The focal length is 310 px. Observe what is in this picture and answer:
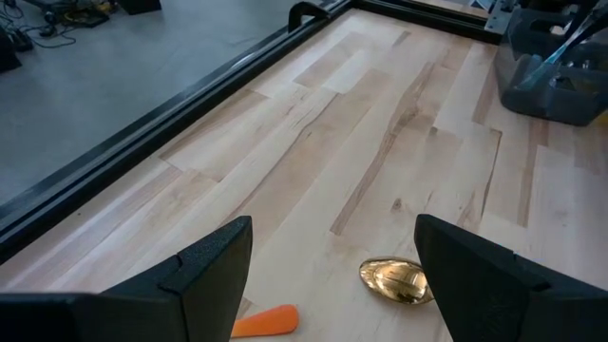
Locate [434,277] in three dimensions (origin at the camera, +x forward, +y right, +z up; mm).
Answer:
(93, 39, -32)

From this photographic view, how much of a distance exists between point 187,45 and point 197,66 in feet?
1.170

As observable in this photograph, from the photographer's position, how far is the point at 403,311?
26.0 cm

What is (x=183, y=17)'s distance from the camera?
2.788 metres

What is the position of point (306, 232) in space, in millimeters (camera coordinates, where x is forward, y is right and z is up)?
(307, 0, -58)

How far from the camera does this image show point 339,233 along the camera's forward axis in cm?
30.8

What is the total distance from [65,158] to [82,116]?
1.189ft

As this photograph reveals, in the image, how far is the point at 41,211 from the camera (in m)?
0.298

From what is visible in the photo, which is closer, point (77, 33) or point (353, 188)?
point (353, 188)

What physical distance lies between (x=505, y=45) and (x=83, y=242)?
65.6cm

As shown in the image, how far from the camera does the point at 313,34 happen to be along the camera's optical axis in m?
0.590

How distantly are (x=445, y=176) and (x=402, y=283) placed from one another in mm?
158

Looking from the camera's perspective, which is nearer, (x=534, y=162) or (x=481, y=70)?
(x=534, y=162)

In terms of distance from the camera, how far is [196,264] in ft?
0.229

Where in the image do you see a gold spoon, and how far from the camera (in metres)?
[394, 281], 0.267 metres

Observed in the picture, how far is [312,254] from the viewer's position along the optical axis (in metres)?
0.292

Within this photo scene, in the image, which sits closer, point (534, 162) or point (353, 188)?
point (353, 188)

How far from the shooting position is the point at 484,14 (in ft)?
2.183
